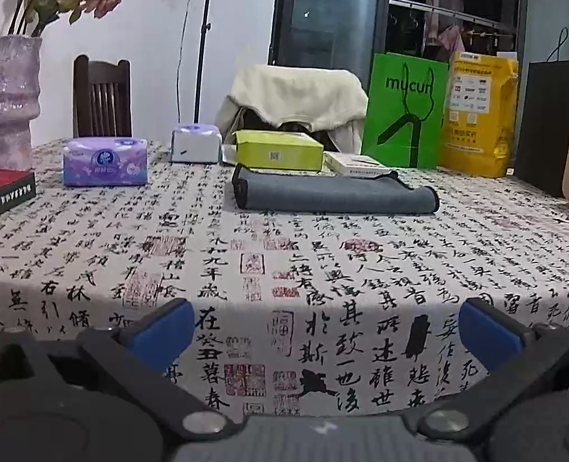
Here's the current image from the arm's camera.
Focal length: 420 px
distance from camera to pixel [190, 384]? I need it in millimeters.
334 millimeters

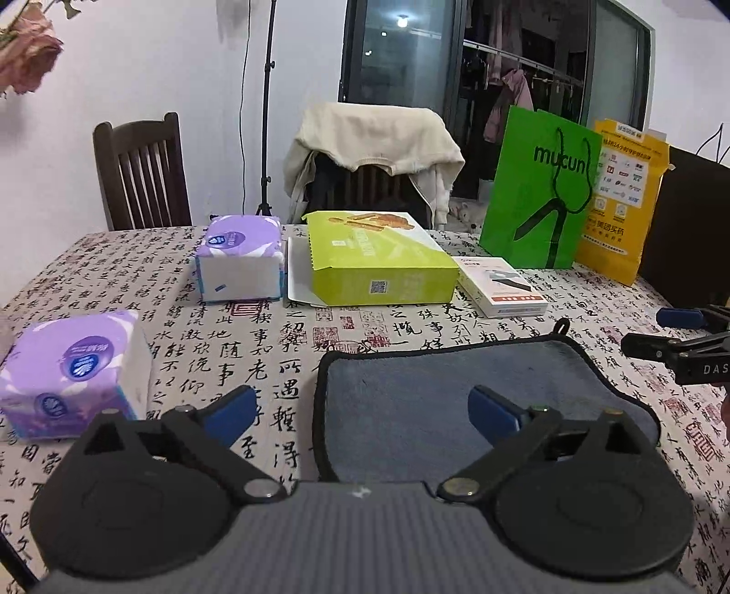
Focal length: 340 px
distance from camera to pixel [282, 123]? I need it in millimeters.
1454 millimeters

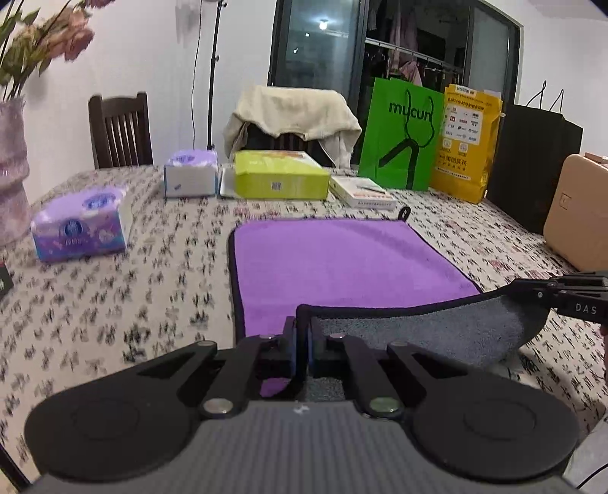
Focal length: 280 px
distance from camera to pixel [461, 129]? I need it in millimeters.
597 millimeters

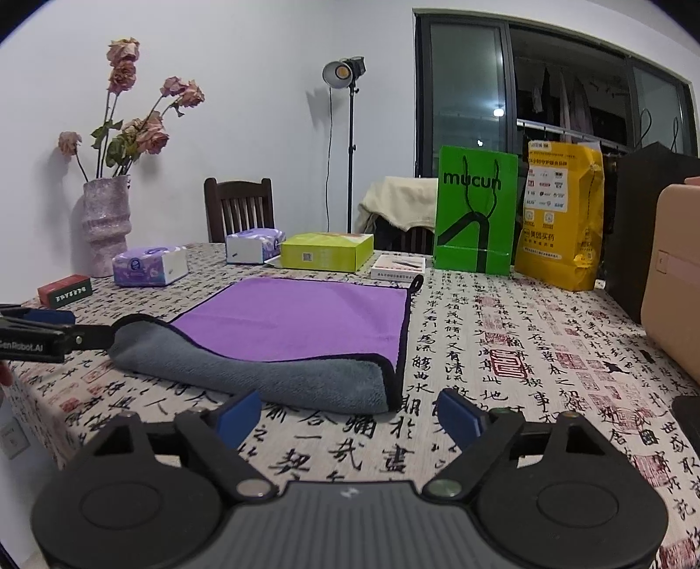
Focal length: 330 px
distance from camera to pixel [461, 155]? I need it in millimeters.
587 millimeters

